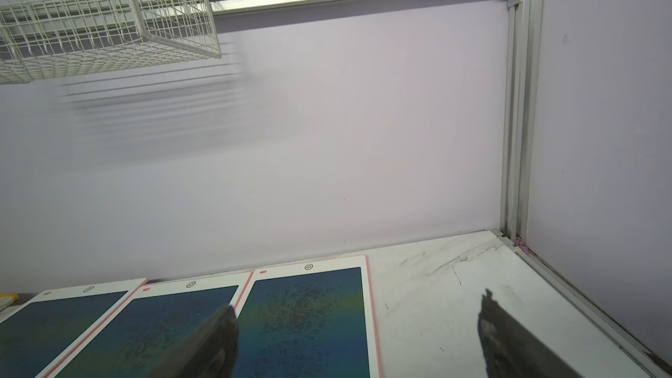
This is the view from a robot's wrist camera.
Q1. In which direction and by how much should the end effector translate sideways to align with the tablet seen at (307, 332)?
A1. 5.7 centimeters to the left, approximately.

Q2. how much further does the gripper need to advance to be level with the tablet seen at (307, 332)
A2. 12.9 centimeters in the pointing direction.

